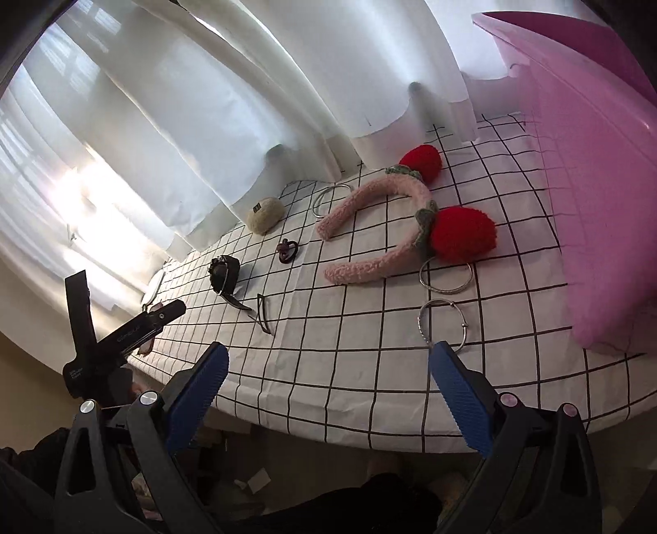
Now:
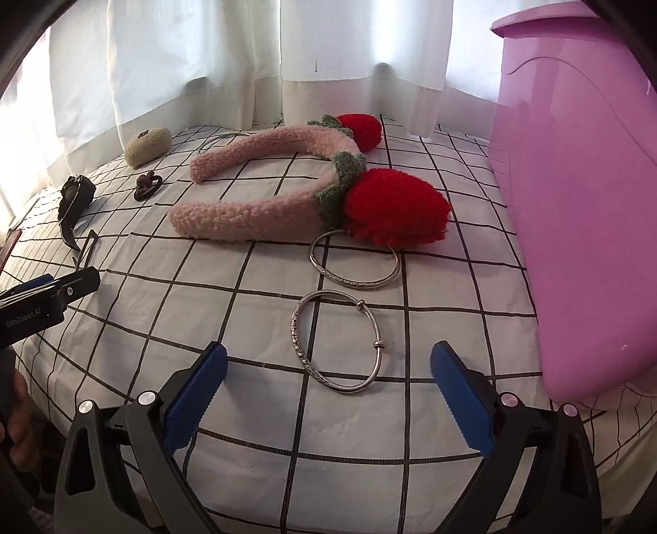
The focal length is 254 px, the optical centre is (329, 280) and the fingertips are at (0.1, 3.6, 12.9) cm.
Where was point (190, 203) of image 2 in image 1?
[335, 264]
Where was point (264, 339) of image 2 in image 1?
[404, 336]
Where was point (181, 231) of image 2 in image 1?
[335, 282]
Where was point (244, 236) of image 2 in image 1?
[377, 277]
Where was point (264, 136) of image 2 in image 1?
[360, 192]
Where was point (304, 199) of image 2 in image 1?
[407, 248]
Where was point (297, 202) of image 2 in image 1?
[403, 251]
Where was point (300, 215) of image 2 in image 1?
[407, 258]
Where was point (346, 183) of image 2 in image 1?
[427, 229]
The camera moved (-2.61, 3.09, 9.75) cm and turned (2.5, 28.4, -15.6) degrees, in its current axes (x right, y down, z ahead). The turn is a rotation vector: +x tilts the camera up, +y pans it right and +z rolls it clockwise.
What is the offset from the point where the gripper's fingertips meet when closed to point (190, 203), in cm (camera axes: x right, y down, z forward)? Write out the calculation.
Match in image 1: (335, 264)
Lens distortion: too large to triangulate
Estimated depth ≈ 14.6 cm
Right of the camera ≈ -9.3 cm
Down from the camera ≈ -5.1 cm
From the fingertips = (right, down, depth) - fingertips = (-9.3, -5.1, 14.6) - (0.1, 3.6, 12.9) = (-9.4, -8.7, 1.7) cm
Between the fingers? no
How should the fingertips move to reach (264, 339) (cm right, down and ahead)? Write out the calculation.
Match in image 1: (404, 336)
Lens distortion: small
Without the rotation = (404, 336) rotated by (-2.5, -28.4, 15.6) degrees = (257, 348)
Disparity in y = 348 - 339 = 9 px, too small to triangulate
Estimated depth ≈ 11.7 cm
Right of the camera ≈ -3.1 cm
Down from the camera ≈ 2.9 cm
From the fingertips = (right, down, depth) - fingertips = (-3.1, 2.9, 11.7) - (0.1, 3.6, 12.9) = (-3.2, -0.7, -1.2) cm
Between the fingers? maybe
